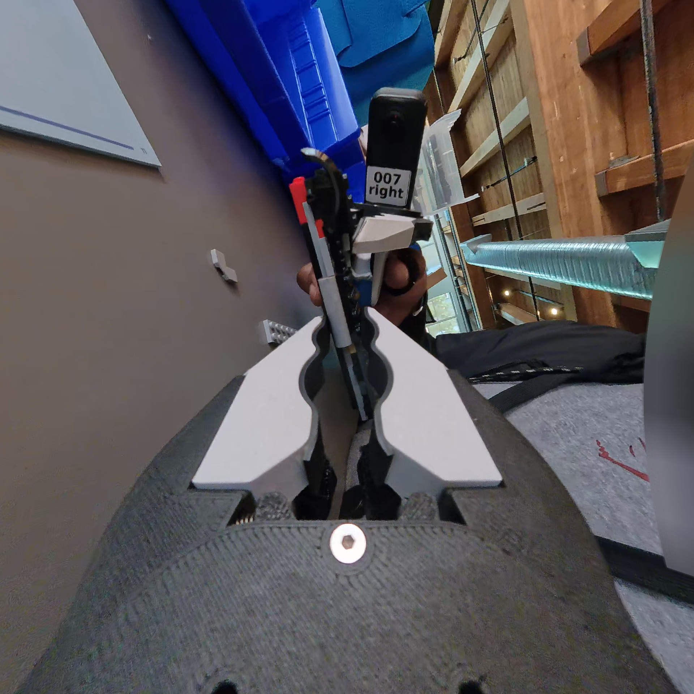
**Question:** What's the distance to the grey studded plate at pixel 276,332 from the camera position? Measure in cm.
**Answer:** 20.7 centimeters

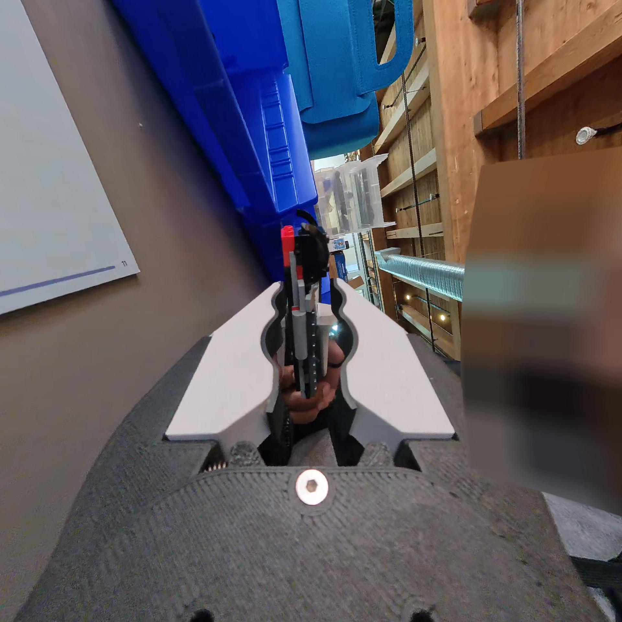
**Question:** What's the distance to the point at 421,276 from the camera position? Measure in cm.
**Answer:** 426.5 centimeters

